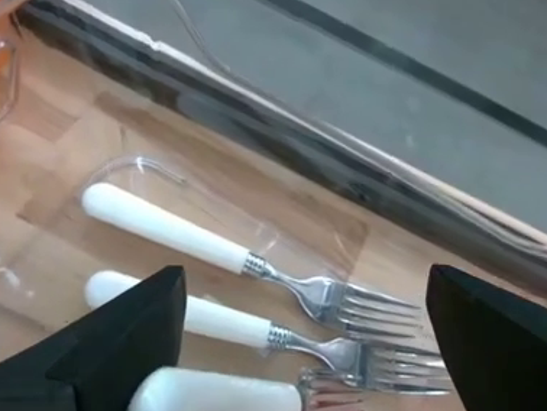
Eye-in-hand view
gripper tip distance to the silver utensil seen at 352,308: 14 cm.
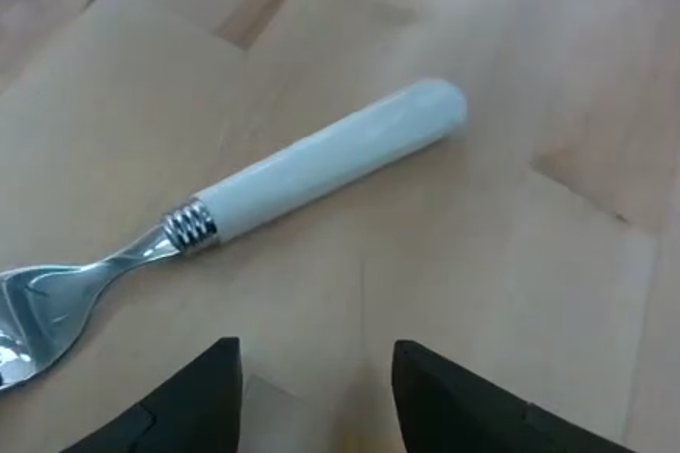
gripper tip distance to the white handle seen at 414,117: 7 cm.
